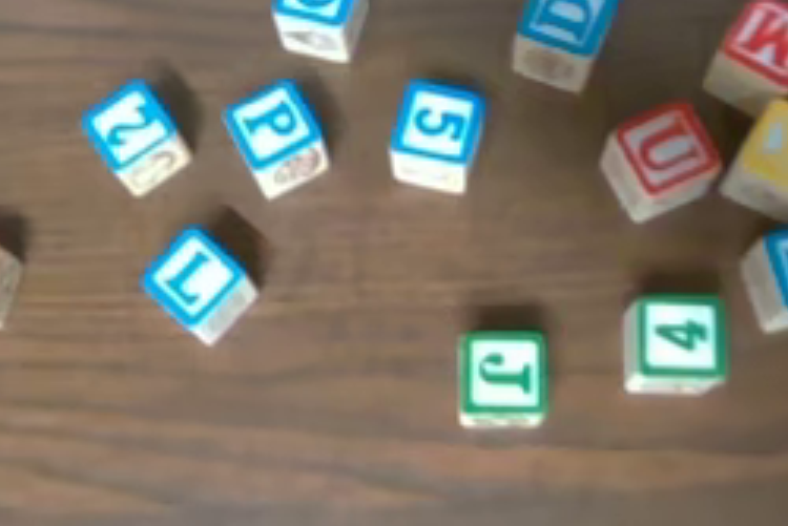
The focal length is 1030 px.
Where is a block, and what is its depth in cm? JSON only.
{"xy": [568, 7], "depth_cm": 39.2}
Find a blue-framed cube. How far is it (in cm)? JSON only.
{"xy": [200, 285], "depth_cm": 38.9}
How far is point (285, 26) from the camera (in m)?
0.416
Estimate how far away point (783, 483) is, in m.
0.377
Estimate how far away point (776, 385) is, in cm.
38.4
